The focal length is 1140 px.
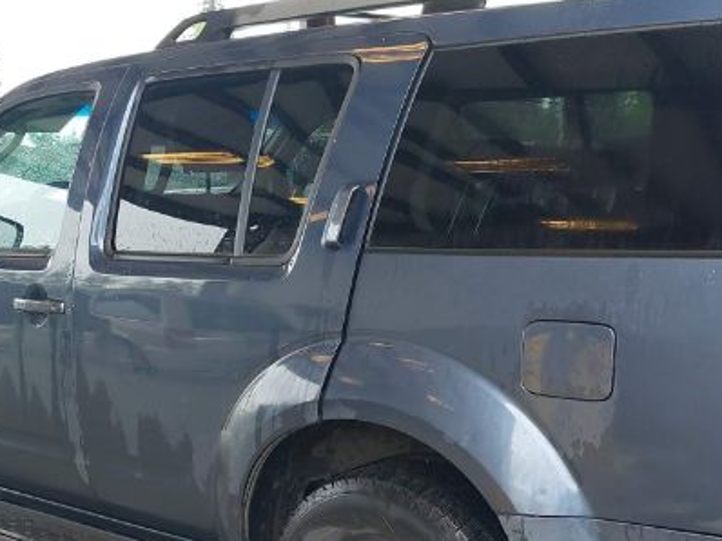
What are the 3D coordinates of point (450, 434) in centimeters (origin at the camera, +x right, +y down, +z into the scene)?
(19, 35, 240)

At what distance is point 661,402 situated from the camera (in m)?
2.18

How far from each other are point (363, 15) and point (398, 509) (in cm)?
130

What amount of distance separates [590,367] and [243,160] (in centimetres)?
117

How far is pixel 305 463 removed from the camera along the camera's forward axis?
2876mm

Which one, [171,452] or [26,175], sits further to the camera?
[26,175]

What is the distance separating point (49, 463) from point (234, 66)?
134cm

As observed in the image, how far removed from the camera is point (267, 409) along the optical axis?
277cm

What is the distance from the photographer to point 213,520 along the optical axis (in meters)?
3.02

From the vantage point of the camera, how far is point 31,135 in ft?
12.3

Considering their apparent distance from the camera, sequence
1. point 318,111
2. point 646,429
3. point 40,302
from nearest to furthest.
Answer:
point 646,429 < point 318,111 < point 40,302

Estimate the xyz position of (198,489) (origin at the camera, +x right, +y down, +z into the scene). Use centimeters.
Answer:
(-43, 59, 303)

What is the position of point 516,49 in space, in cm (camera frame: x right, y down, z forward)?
(34, -48, 253)

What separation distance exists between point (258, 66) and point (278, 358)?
31.7 inches

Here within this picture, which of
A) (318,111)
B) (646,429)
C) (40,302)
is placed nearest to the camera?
(646,429)

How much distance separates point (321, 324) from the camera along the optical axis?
8.94ft

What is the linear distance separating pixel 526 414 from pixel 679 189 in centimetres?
55

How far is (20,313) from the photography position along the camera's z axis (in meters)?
3.47

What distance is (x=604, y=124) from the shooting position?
2.35 m

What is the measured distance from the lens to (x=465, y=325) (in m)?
2.46

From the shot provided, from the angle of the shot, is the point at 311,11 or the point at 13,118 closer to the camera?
the point at 311,11

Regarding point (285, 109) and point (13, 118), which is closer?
point (285, 109)

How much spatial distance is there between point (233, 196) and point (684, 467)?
1409 millimetres
